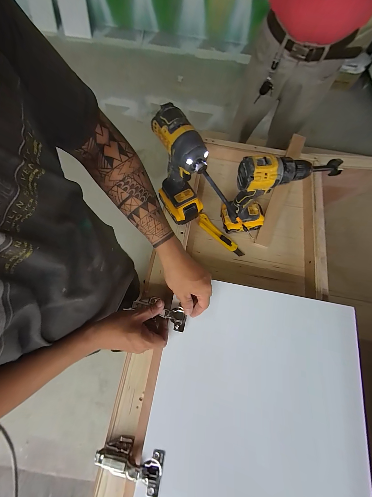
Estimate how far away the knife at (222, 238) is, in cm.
58.3
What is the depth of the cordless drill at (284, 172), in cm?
49.0
